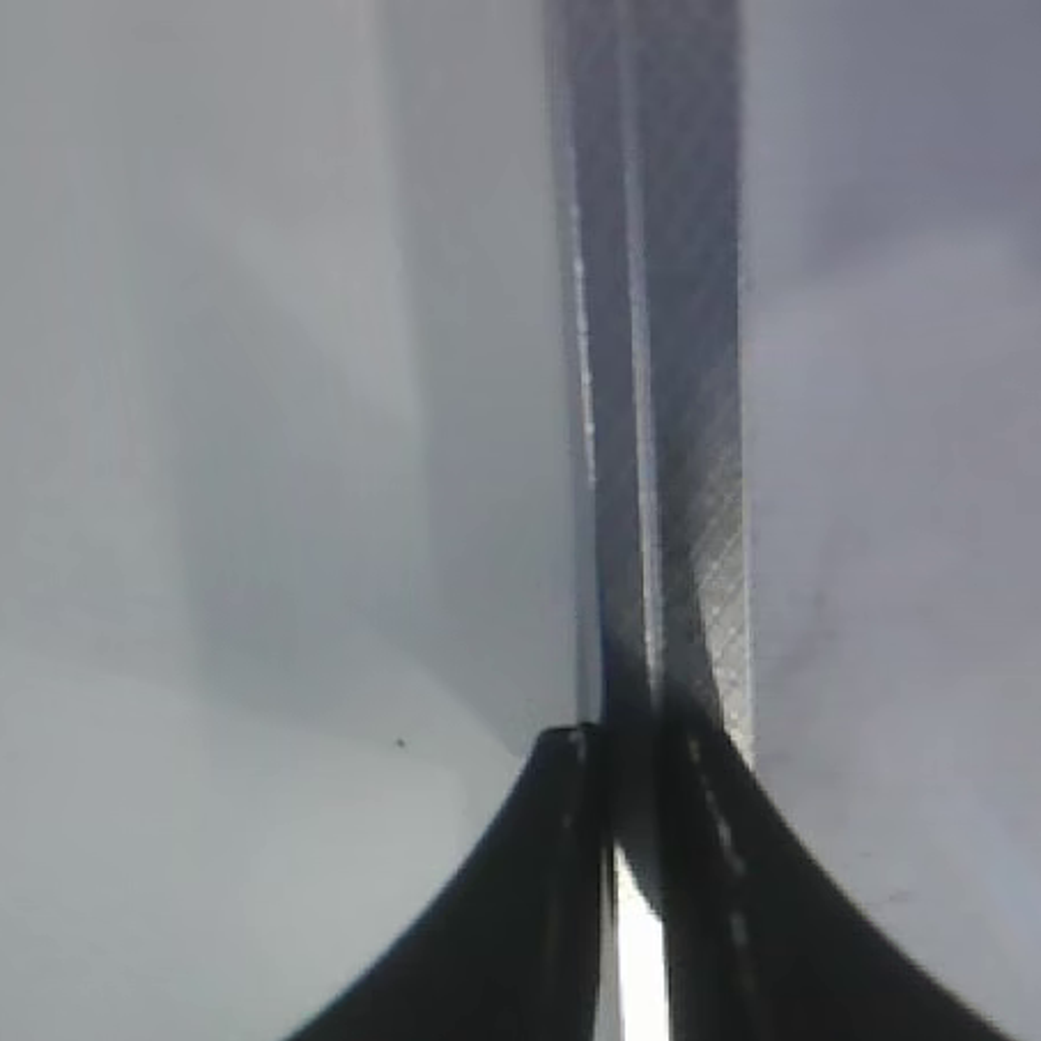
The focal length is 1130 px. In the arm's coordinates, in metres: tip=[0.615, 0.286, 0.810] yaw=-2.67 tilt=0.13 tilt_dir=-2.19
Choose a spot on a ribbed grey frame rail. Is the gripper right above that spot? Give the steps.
Ribbed grey frame rail: at (683, 460)
Going straight down, the gripper lands at: (624, 764)
Error right in the image ≈ 0.006 m
Error up in the image ≈ 0.036 m
Image right, in the arm's axes = (cos(yaw), sin(yaw)) = (cos(-2.67), sin(-2.67)) = (-0.891, -0.454)
Image up, in the arm's axes = (-sin(yaw), cos(yaw)) = (0.454, -0.891)
Move = error right × image right + error up × image up = 0.006 × (-0.891, -0.454) + 0.036 × (0.454, -0.891) = (0.011, -0.035) m
Target = tip + move = (0.615, 0.286) + (0.011, -0.035) = (0.626, 0.251) m
Length of the move = √(0.011² + (-0.035)²) = 0.037 m
Lined up (within 0.02 m)? 0.037 ≥ 0.02, so no
